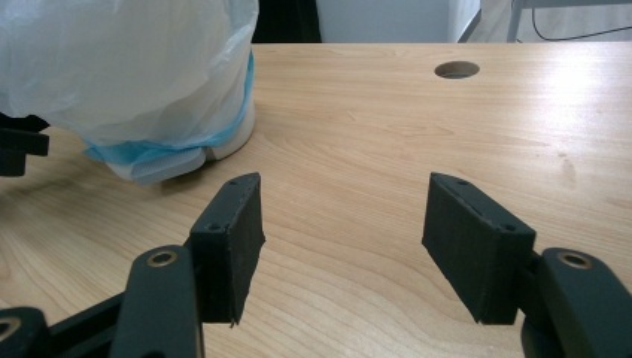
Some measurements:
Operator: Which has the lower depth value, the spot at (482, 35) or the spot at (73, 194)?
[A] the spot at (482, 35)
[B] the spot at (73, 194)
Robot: B
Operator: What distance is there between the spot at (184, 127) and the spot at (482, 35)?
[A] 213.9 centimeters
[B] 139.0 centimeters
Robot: A
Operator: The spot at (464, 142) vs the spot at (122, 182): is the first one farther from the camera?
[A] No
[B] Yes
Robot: A
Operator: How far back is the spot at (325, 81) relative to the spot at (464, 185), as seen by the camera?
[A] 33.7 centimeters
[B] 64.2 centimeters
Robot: A
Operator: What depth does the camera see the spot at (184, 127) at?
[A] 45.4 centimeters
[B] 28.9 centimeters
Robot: B
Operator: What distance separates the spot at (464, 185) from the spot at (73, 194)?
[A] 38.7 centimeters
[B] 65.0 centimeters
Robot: A
